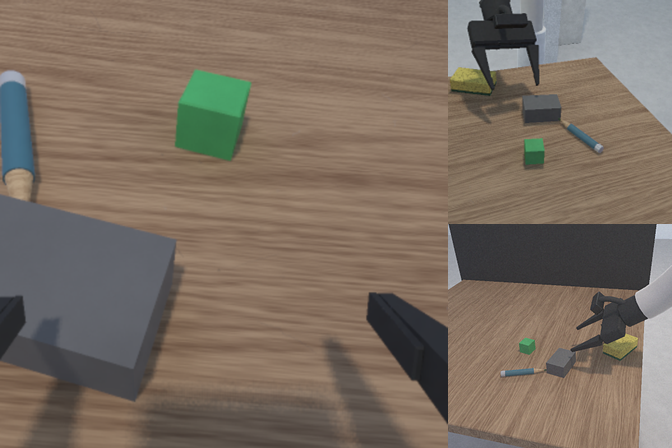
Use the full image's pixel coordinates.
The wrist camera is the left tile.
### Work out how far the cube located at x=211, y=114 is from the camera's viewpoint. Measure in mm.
225 mm.

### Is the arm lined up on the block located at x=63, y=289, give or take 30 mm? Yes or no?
No.

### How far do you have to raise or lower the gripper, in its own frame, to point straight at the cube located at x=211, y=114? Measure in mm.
Up: 43 mm.

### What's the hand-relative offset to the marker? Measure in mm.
Left: 94 mm, up: 32 mm, forward: 120 mm.

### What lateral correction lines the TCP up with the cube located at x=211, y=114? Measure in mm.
Right: 9 mm.

